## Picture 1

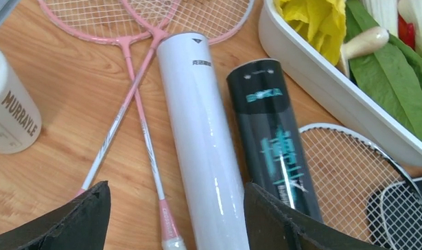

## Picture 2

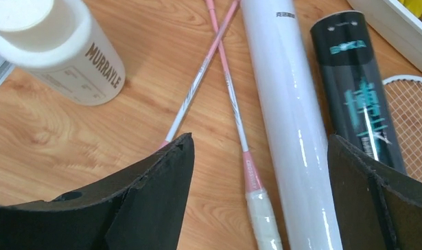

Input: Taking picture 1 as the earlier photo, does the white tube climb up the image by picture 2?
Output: Yes
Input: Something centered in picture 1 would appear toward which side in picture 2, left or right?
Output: Right
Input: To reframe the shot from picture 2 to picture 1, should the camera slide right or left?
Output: Right
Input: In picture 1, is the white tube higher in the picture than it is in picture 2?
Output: No
